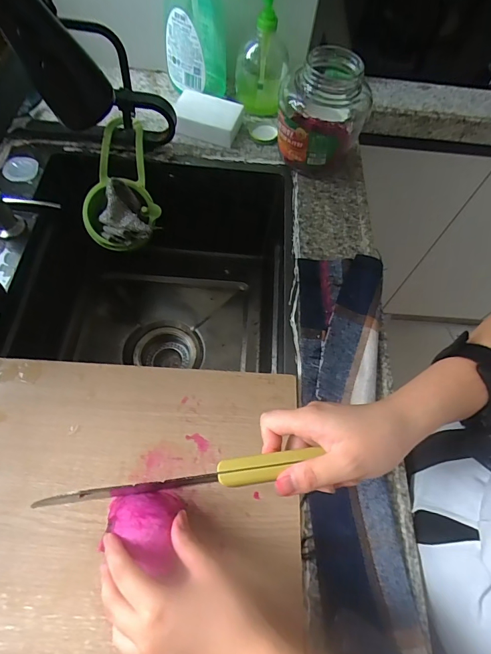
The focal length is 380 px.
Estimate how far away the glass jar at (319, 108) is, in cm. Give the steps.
Edges: (323, 44), (323, 169)
True size: about 18.1 cm
Size in the image = 169 - 44 = 125 px
Depth = focal length * true size / size in the image = 380 * 18.1 / 125 = 55.0 cm
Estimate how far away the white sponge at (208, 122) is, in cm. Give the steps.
Edges: (174, 106), (241, 124)
True size: about 11.2 cm
Size in the image = sqrt((241 - 174)^2 + (124 - 106)^2) = 69 px
Depth = focal length * true size / size in the image = 380 * 11.2 / 69 = 61.7 cm
